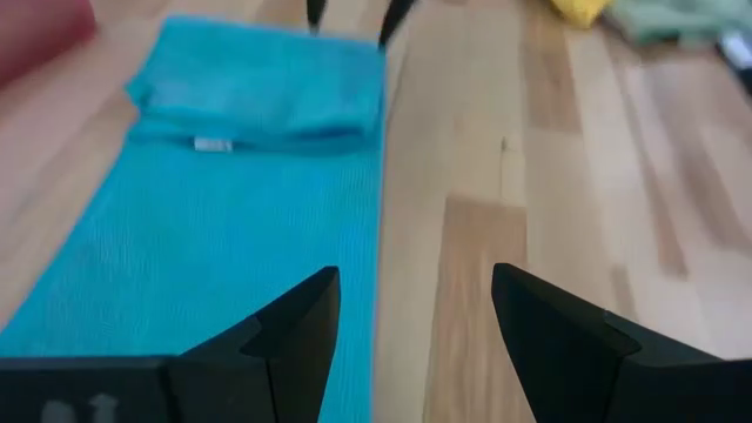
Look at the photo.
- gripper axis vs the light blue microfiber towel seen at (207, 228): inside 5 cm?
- No
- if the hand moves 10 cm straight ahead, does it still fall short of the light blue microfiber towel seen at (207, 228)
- No
